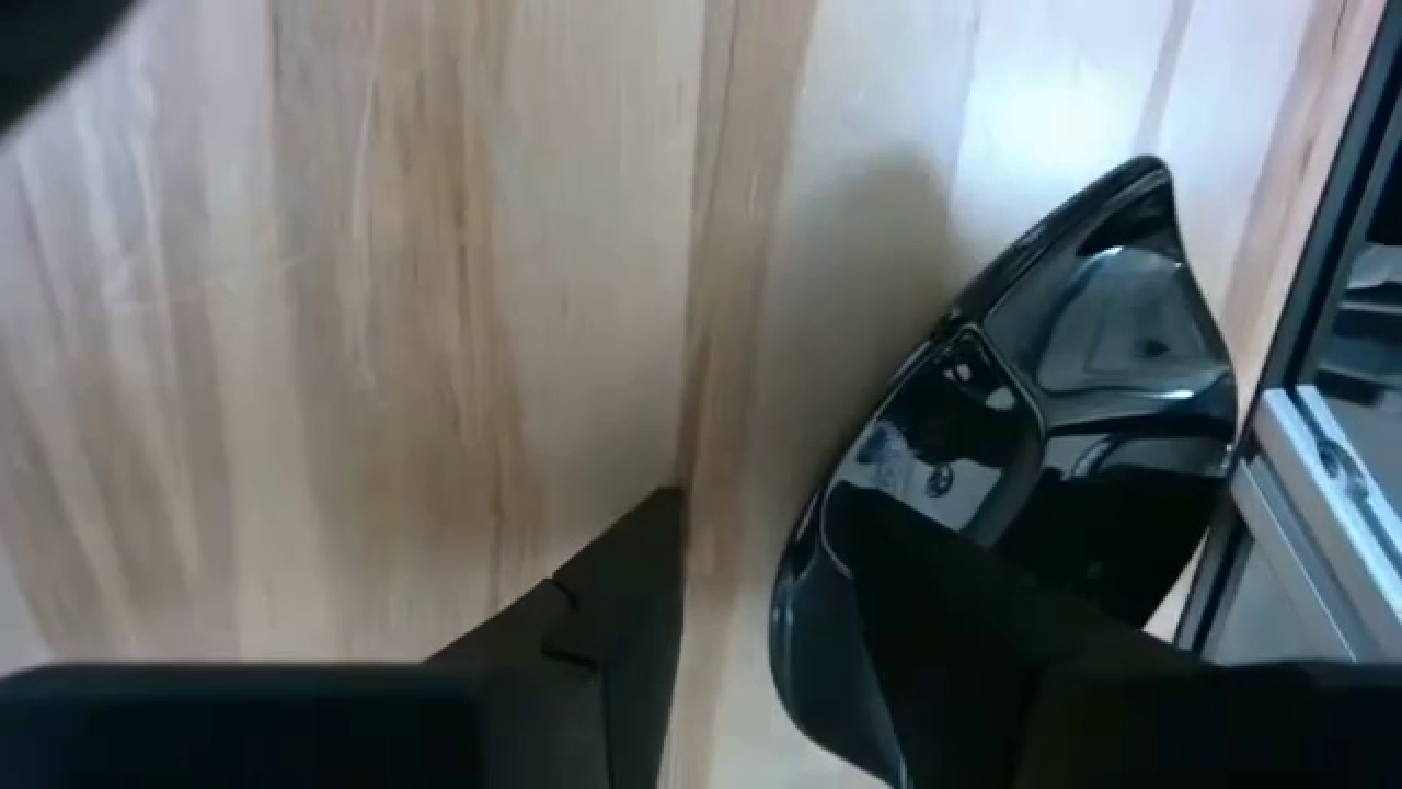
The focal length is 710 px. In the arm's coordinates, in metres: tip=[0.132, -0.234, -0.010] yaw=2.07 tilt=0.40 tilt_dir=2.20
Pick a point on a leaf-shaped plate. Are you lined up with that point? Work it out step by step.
Leaf-shaped plate: pixel (1052, 375)
Spot straight below the gripper: (771, 525)
Offset right in the image: about 0.036 m
Offset up in the image: about 0.024 m
Image right, in the arm's axes = (cos(yaw), sin(yaw)) = (cos(2.07), sin(2.07)) = (-0.479, 0.878)
Image up, in the arm's axes = (-sin(yaw), cos(yaw)) = (-0.878, -0.479)
Move = offset right * image right + offset up * image up = 0.036 * (-0.479, 0.878) + 0.024 * (-0.878, -0.479) = (-0.038, 0.020) m
Goal = tip + move = (0.132, -0.234) + (-0.038, 0.020) = (0.094, -0.214) m
Length of the move = sqrt((-0.038)^2 + 0.020^2) = 0.043 m
Lined up (within 0.02 m)? 0.043 >= 0.02, so no
